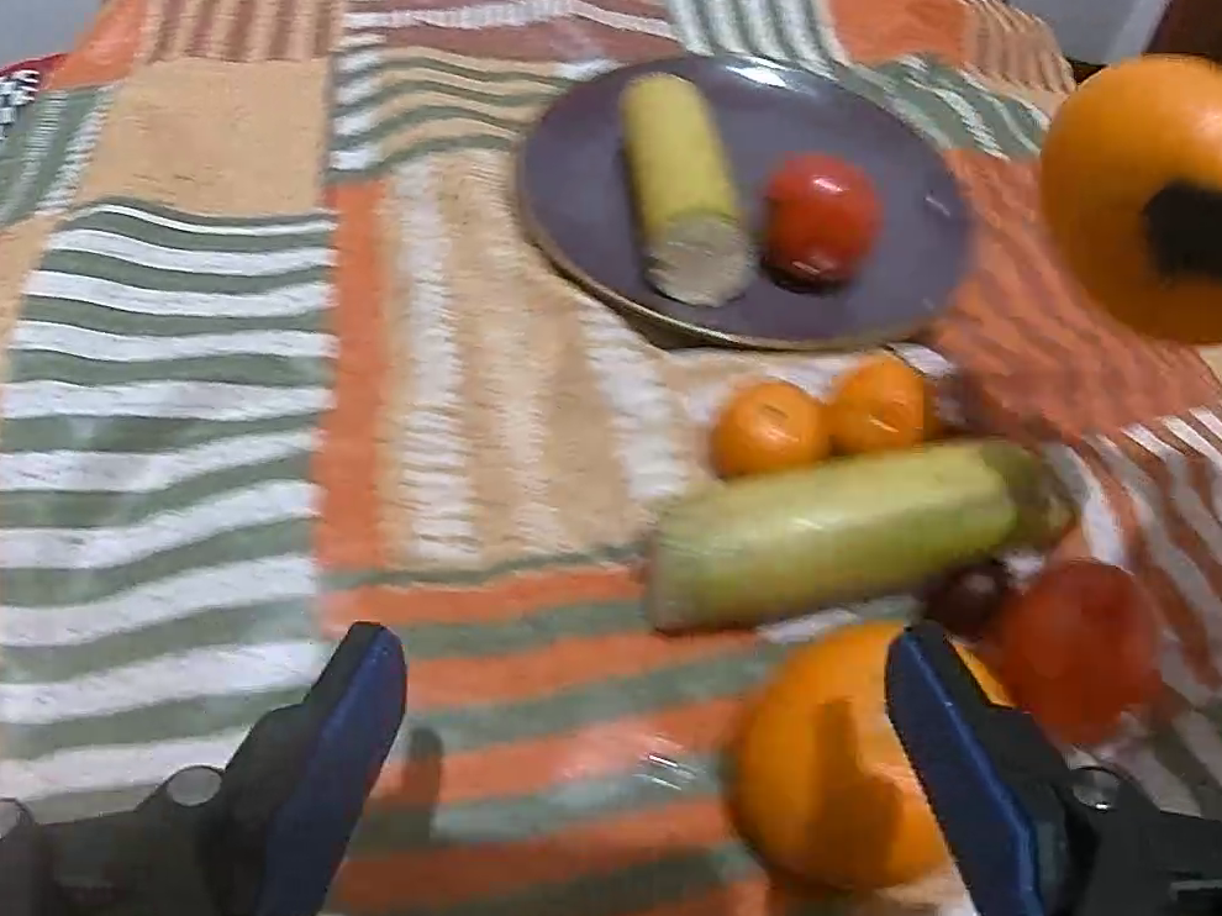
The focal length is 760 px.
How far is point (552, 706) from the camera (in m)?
0.181
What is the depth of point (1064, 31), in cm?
170.7
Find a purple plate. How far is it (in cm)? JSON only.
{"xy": [907, 212], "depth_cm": 30.8}
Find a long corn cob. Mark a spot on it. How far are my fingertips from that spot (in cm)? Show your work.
Where the fingertips would meet: pixel (646, 632), depth ≈ 13.1 cm
Long corn cob: pixel (852, 527), depth ≈ 18.5 cm
Ahead = object depth − fingertip depth = 18.5 − 13.1 = 5.4 cm
Right of the fingertips ≈ 5.1 cm
Down from the fingertips ≈ -1.1 cm
Distance = √(ahead² + right² + down²) = √(5.4² + 5.1² + (-1.1)²) = 7.5 cm
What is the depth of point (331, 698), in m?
0.088
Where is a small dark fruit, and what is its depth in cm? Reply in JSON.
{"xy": [975, 595], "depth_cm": 19.6}
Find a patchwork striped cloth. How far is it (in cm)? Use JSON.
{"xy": [154, 330], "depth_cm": 22.9}
